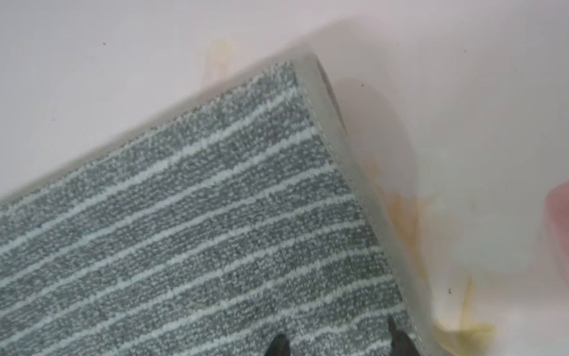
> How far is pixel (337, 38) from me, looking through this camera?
13.3 cm
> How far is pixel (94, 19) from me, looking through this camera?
16.6 cm
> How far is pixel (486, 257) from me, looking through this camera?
11.9 cm
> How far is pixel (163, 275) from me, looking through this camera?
15.4 cm
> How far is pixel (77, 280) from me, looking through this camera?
16.7 cm
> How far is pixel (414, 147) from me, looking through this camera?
12.6 cm
